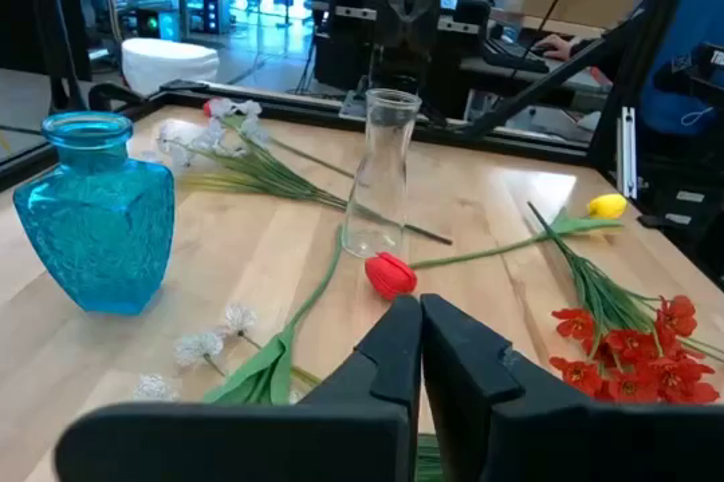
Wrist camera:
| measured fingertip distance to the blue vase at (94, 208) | 9.2 inches |
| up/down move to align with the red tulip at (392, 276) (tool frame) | down: 3.3 inches |
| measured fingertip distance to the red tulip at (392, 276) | 9.2 inches |
